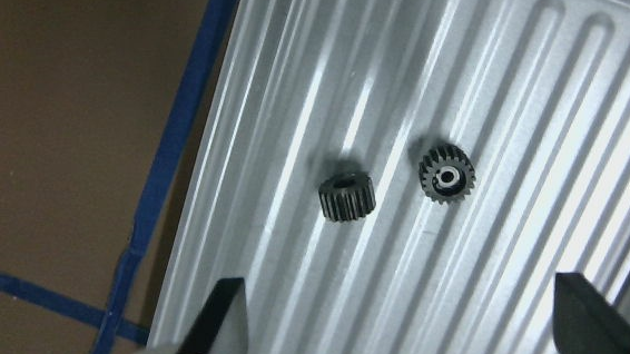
Question: Relative to the hand, does the small gear located at (x=446, y=170) fall on the left or right? Format: JSON
Answer: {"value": "right"}

Question: What's the image-vertical offset of the small gear located at (x=446, y=170) from the gripper's line in the wrist camera in cm? Format: JSON Positive means up.
Answer: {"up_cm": 2.5}

Question: What is the depth gap between the gripper fingertips and the small gear located at (x=446, y=170), along the approach direction only in cm? Format: JSON
Answer: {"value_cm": 4.9}

